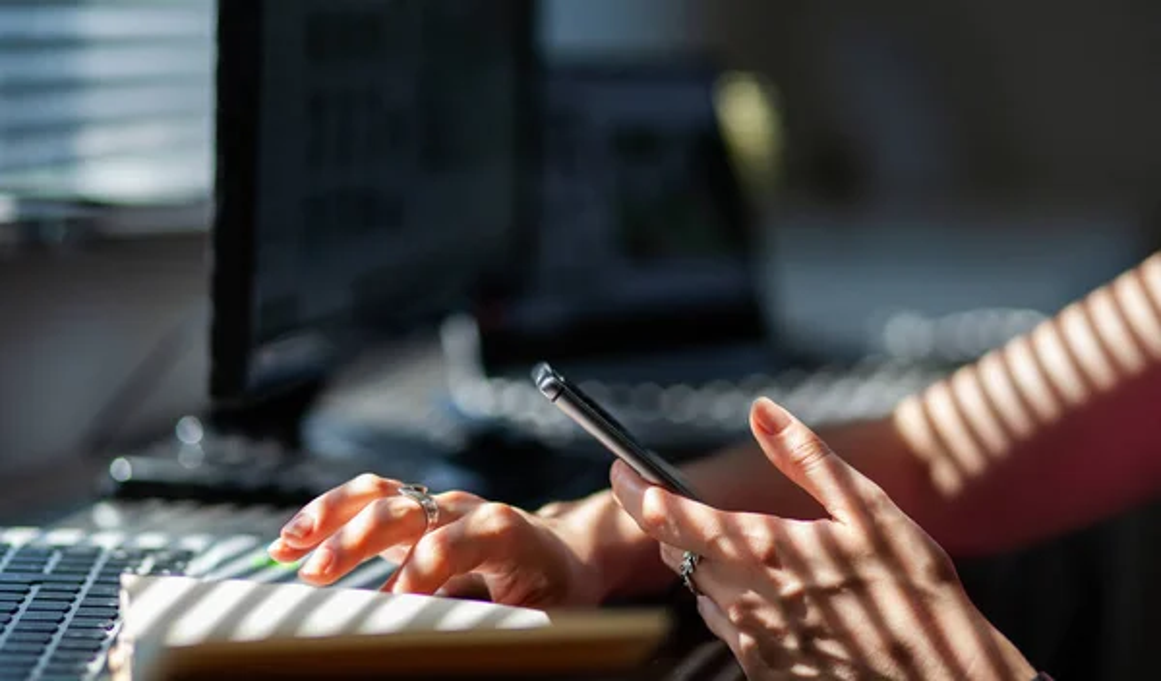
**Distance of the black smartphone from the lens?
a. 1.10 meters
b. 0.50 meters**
a

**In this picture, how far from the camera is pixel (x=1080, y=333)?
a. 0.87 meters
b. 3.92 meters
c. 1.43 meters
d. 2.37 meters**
c

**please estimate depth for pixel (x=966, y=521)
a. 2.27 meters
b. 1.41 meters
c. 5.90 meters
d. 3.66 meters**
b

